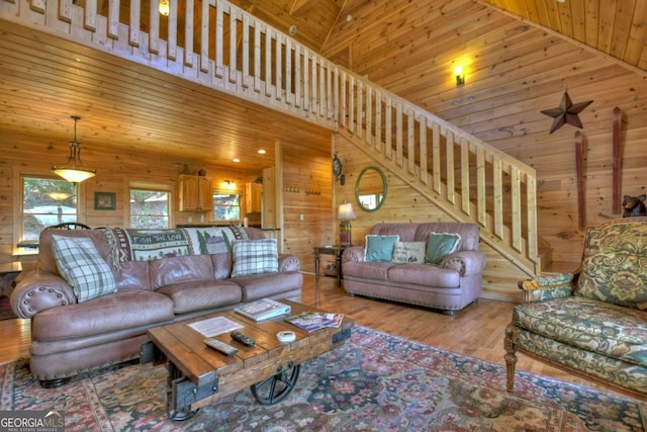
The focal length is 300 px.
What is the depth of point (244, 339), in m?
1.467
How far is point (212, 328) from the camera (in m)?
1.707
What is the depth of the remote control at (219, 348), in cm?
137.5
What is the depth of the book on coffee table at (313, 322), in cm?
174.6
